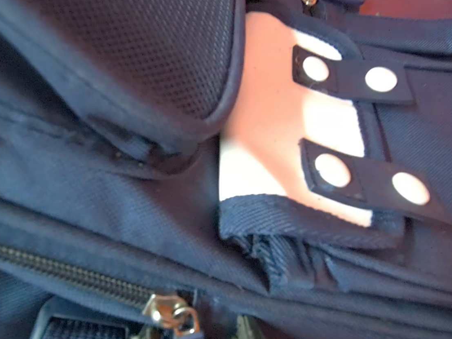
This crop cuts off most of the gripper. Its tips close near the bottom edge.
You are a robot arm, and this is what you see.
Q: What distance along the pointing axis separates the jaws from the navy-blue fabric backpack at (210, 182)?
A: around 2.9 centimetres
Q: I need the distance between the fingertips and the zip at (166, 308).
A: around 1.9 centimetres
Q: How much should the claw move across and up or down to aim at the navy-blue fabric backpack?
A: 0.5 centimetres to the right, then 3.9 centimetres up
